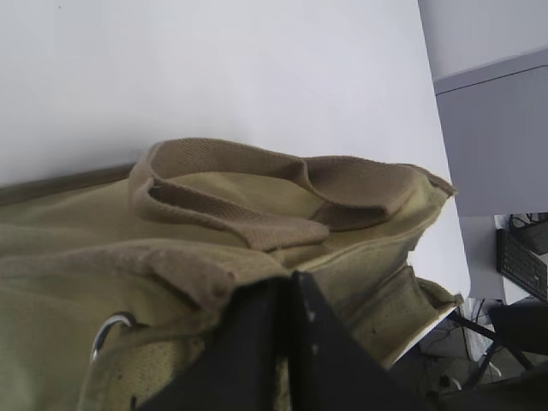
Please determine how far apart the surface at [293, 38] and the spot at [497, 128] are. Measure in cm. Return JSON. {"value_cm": 85.4}
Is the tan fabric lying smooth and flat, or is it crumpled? Crumpled
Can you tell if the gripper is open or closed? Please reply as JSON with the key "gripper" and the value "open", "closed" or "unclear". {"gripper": "unclear"}
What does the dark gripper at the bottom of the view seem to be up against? Tan fabric, like a bag
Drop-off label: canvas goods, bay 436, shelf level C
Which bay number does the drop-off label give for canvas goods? Bay 436
